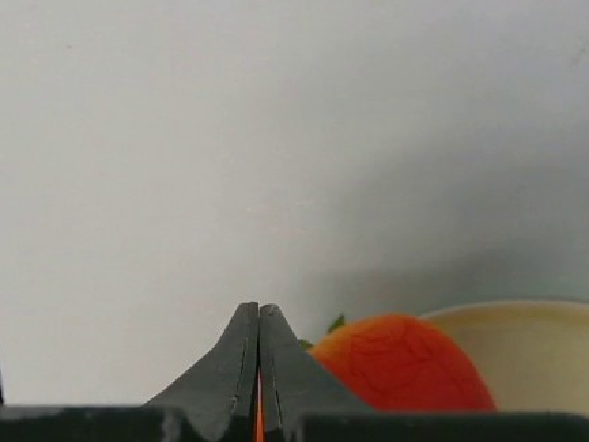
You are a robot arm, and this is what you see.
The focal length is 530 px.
Compute the depth of the surface at x=278, y=376 in camera coordinates. No need to be exact.
Answer: 9 cm
Estimate the distance from the camera to the surface at x=208, y=401. No need to be exact.
Answer: 8 cm
Need the farther of the surface at x=121, y=267 and the surface at x=410, y=323 from the camera.
Answer: the surface at x=121, y=267
Which one is closer up, the surface at x=245, y=313 or the surface at x=263, y=14?
Answer: the surface at x=245, y=313
